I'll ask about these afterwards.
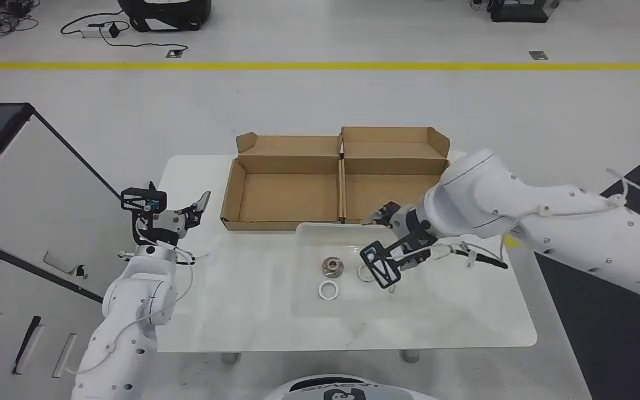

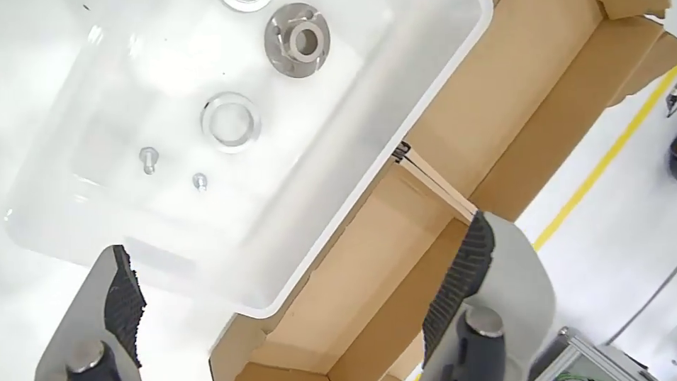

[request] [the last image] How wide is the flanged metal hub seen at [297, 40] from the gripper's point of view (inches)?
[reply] 2 inches, roughly.
